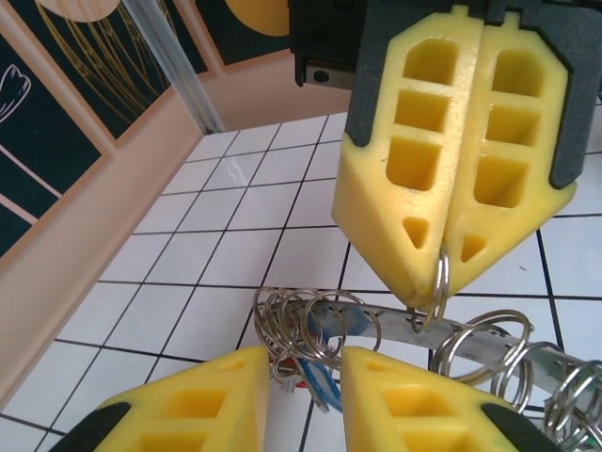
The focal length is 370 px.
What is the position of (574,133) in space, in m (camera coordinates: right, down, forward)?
(0.058, -0.020, 0.078)

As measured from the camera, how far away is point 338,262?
44.2 centimetres

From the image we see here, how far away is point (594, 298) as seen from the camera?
0.316 m

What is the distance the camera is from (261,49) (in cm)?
73.4

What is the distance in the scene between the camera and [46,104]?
1.847ft

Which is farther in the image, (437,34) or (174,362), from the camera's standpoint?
(174,362)

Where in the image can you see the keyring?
(390, 328)

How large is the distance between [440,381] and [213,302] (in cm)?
42.1

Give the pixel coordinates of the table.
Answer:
[235, 207]

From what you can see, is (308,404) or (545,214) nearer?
(545,214)

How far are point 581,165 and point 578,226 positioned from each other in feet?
1.196

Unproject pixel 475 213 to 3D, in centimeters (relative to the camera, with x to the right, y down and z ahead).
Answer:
(3.7, -0.3, 7.9)

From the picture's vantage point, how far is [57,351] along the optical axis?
1.631 feet

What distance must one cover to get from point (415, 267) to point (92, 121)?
69.9cm

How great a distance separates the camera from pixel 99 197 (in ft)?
2.091

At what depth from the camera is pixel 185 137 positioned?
2.753ft

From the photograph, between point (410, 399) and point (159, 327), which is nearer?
point (410, 399)

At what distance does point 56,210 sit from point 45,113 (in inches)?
5.84

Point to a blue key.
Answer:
(318, 381)

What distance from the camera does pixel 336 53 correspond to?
4.93 inches
